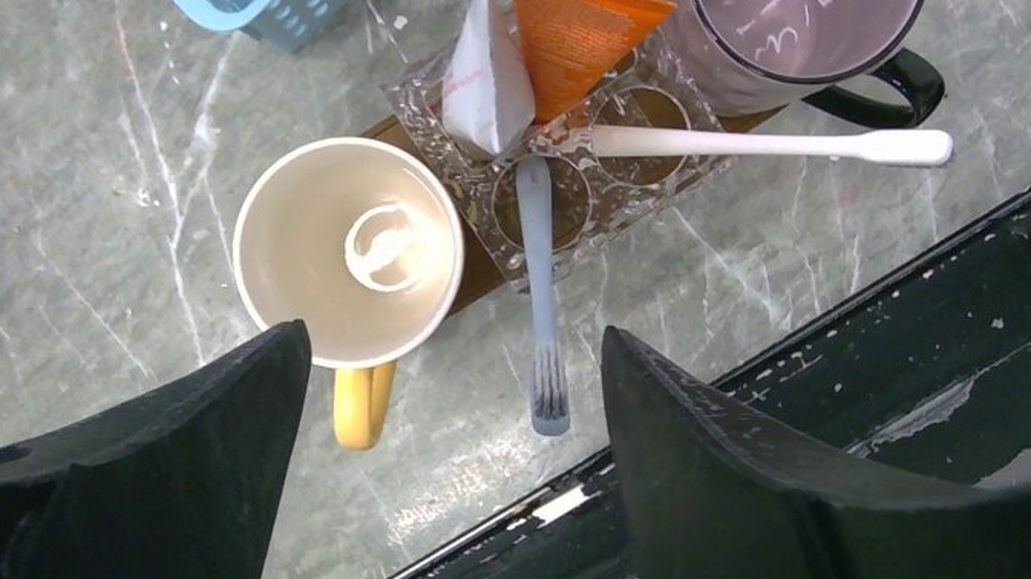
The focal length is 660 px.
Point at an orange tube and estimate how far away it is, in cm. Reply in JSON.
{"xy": [584, 20], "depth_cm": 19.4}
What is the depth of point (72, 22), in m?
0.354
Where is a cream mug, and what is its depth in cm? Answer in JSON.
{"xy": [350, 235], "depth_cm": 32.5}
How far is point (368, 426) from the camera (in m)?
0.244
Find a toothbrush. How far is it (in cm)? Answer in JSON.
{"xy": [909, 147], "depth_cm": 18.5}
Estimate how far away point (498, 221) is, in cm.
25.4
